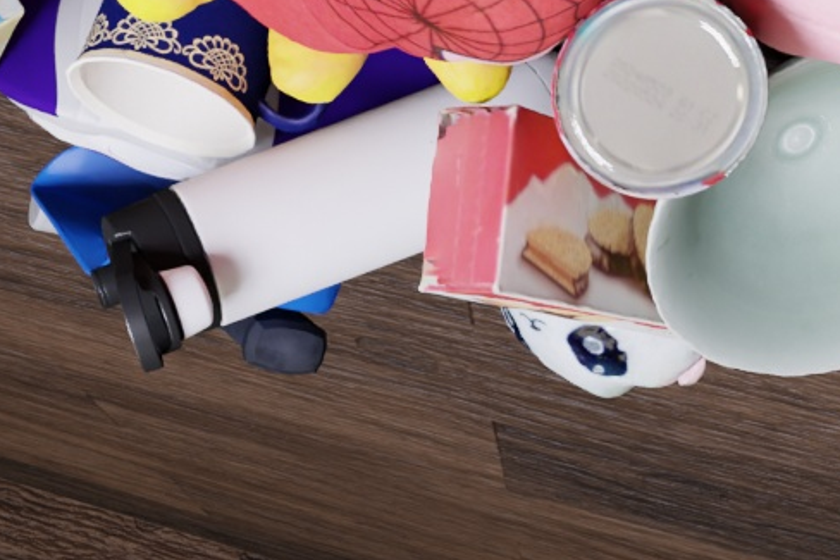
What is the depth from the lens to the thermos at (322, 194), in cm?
67.5
